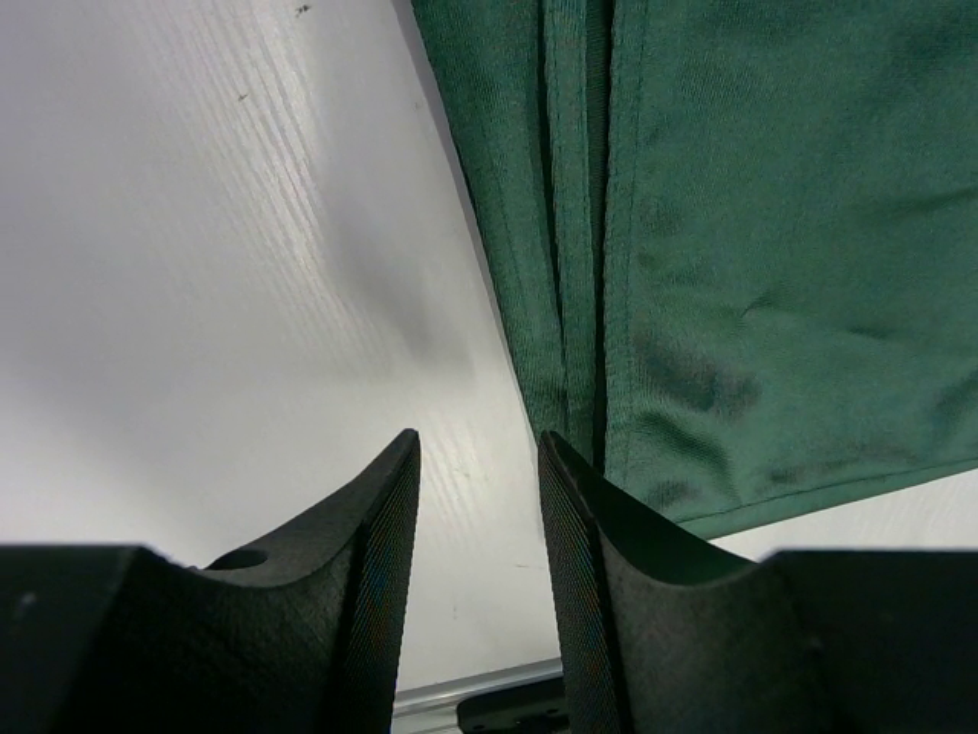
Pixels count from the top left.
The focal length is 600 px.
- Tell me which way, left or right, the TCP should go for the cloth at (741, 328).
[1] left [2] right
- 2
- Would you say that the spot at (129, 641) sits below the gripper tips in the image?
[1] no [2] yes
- 2
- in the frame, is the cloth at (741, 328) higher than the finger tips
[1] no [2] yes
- 2
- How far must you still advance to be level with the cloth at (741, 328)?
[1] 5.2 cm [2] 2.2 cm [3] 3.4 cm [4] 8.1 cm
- 3
